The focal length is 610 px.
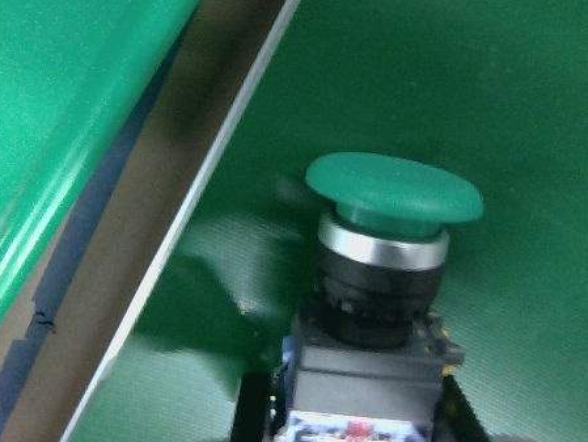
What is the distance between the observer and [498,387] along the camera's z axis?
0.167m

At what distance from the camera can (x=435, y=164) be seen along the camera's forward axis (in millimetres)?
152

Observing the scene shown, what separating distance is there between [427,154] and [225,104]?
0.287ft

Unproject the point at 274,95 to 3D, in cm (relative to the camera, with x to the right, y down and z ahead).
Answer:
(-0.5, -3.0, 14.5)

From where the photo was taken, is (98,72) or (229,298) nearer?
(229,298)

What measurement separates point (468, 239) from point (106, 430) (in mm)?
107

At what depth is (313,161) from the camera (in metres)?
0.149

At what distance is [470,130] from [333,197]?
0.042 metres

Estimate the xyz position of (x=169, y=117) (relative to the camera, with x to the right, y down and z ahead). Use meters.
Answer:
(-0.044, -0.036, 0.212)

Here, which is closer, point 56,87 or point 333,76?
point 333,76

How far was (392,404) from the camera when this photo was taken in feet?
0.443

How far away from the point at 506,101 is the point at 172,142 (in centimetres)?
11.6

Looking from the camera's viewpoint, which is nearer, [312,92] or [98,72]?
[312,92]

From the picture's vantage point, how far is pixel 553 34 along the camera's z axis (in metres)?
0.147

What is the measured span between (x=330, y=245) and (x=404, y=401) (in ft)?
0.123

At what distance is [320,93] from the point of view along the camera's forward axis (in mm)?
146

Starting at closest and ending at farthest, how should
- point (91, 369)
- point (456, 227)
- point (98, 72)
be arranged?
point (456, 227), point (98, 72), point (91, 369)

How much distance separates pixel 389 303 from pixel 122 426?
80mm

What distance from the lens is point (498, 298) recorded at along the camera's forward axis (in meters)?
0.161

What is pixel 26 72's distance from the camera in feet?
0.666

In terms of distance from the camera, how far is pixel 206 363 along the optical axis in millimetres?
161

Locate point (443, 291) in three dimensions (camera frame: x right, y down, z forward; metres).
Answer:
(0.039, 0.019, 0.160)

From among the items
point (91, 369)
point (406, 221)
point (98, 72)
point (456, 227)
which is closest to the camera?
point (406, 221)
